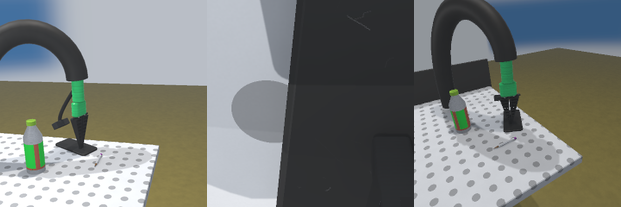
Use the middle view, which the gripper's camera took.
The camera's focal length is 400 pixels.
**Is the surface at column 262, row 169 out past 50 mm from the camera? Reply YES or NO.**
YES

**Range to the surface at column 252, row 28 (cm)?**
9.4 cm

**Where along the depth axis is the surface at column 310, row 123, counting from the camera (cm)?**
9.9 cm

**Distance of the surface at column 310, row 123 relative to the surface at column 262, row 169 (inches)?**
1.2 in

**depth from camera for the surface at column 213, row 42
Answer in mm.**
97 mm

